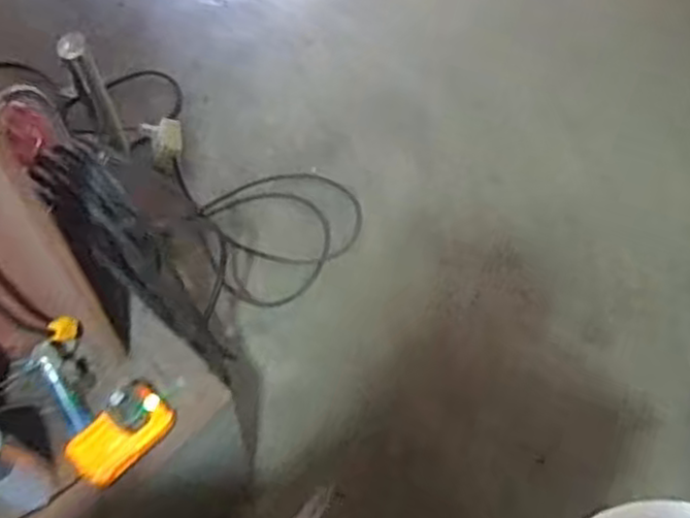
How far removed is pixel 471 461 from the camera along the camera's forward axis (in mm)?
1522

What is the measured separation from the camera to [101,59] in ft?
6.174

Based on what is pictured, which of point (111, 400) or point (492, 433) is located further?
point (492, 433)

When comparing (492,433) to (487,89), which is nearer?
(492,433)

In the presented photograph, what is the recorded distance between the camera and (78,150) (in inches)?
37.39

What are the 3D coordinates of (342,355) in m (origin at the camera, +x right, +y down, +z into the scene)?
(-0.007, 0.208, 1.651)

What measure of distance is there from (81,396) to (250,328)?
0.621 meters

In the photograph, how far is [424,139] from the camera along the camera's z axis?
76.24 inches

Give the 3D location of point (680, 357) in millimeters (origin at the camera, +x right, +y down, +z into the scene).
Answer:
(724, 213, 1682)

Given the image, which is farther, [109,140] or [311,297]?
[311,297]

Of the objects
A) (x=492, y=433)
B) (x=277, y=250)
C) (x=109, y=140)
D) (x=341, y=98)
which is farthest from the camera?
(x=341, y=98)

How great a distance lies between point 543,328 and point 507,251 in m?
0.204

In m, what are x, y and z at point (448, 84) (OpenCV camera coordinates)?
(0.273, -0.470, 2.051)

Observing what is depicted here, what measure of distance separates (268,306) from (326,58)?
76.1cm

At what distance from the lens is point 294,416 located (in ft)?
5.184

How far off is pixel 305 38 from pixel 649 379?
1.236 metres

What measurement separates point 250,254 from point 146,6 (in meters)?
0.843

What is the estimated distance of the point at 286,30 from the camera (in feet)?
6.893

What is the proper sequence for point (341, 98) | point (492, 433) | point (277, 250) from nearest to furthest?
1. point (492, 433)
2. point (277, 250)
3. point (341, 98)

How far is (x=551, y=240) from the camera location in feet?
6.012

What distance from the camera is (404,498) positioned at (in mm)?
1506

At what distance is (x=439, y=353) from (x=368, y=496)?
1.118 feet

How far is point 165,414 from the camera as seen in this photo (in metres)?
1.024
